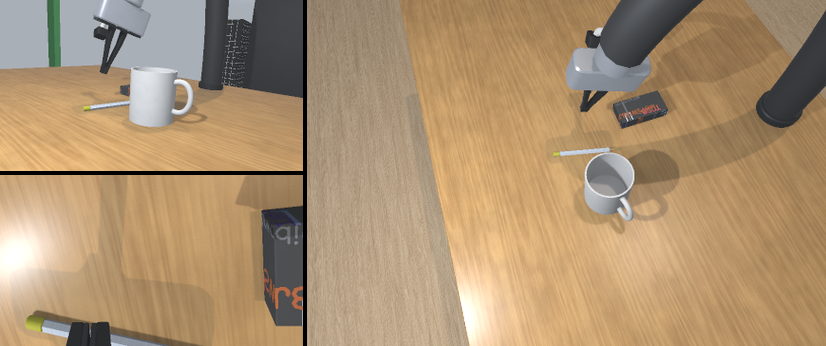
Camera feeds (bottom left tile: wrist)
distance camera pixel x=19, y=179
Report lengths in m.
~0.158 metres
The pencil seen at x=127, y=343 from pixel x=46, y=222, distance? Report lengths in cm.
~9.9 centimetres
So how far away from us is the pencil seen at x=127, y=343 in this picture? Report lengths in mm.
~196 millimetres
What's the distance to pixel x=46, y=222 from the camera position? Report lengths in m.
~0.170 metres
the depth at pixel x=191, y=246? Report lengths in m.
~0.166 metres
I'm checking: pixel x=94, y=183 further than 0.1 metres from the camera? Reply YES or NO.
YES
